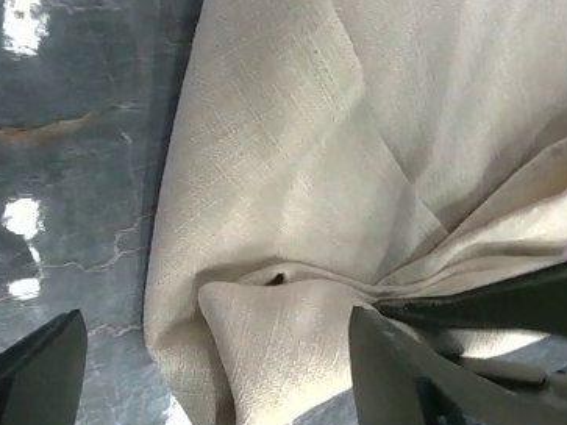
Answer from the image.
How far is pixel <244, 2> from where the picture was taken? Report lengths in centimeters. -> 16.1 centimeters
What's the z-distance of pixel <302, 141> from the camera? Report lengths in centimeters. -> 18.8 centimeters
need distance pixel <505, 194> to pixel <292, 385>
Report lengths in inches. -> 5.5 inches
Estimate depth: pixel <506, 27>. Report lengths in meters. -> 0.236 meters
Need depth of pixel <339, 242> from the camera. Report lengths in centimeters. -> 22.6 centimeters
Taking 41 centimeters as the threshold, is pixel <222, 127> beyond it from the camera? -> no
